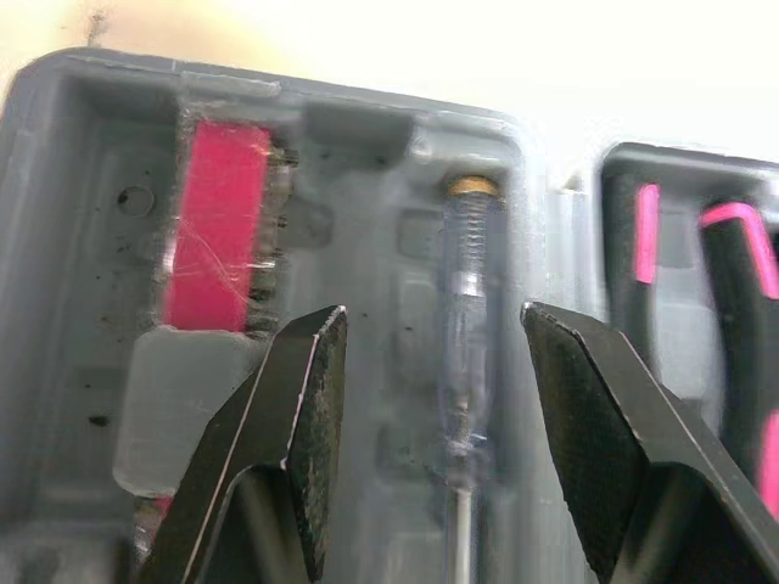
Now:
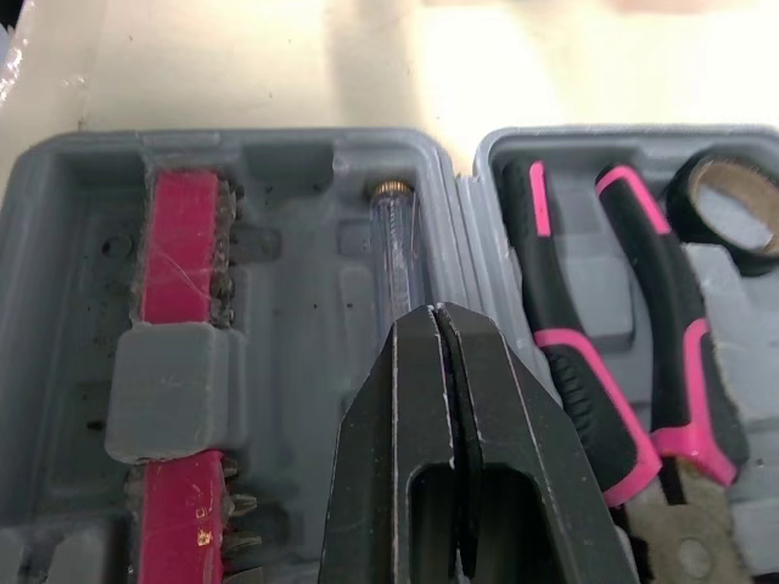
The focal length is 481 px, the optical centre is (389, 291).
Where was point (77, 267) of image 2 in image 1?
[86, 220]
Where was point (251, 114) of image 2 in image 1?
[312, 43]
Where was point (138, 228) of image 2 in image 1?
[163, 180]
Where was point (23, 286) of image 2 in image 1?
[21, 251]
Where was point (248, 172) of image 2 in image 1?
[306, 133]
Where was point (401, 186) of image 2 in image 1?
[487, 187]
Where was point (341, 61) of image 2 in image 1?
out of view
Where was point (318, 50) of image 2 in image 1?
out of view
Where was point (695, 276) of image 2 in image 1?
out of view
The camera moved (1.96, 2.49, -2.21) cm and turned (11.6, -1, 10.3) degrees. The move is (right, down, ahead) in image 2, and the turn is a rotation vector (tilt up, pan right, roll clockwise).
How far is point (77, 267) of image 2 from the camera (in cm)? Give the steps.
Same point in image 1: (86, 220)
Lens distortion: small
Corrected for the turn = (86, 220) rotated by (-11.6, 1, -10.3) degrees = (98, 372)
Parallax in y = 372 - 267 = 105 px
Pixels from centre = 372 - 291 = 81 px
Depth = (focal length * move down - pixels from centre * move ahead) / parallax = (481 * 2.49 - 81 * (-2.21)) / 105 = (1197.69 - (-179.01)) / 105 = 1376.7 / 105 = 13.1 cm
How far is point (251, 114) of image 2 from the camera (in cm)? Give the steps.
Same point in image 1: (312, 43)
Lens distortion: small
Corrected for the turn = (312, 43) rotated by (-11.6, 1, -10.3) degrees = (295, 171)
Parallax in y = 171 - 114 = 57 px
Pixels from centre = 171 - 291 = -120 px
Depth = (focal length * move down - pixels from centre * move ahead) / parallax = (481 * 2.49 - (-120) * (-2.21)) / 57 = (1197.69 - 265.2) / 57 = 932.49 / 57 = 16.4 cm
